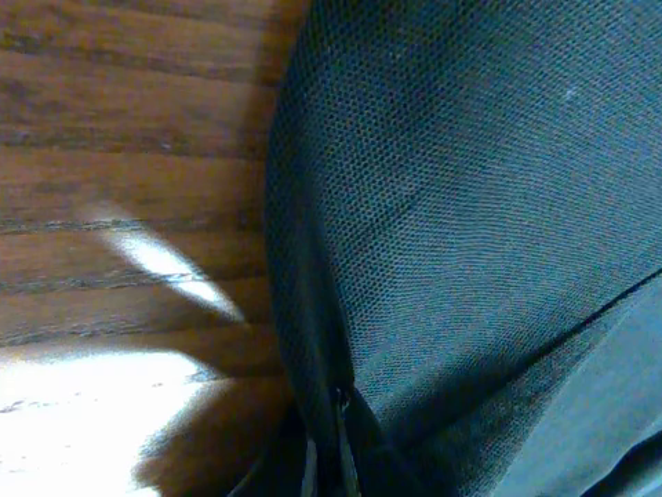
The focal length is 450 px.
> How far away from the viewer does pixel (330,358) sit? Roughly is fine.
9 cm
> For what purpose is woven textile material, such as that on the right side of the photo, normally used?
Making clothing or other sewn goods.
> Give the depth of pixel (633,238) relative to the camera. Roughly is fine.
14 cm
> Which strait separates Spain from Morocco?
The Strait of Gibraltar separates Spain from Morocco.
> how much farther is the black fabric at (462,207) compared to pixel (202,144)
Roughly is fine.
3 cm
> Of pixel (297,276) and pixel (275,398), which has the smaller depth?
pixel (297,276)
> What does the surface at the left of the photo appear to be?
A brown wood-grain surface.
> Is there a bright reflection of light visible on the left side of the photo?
Yes, there is.
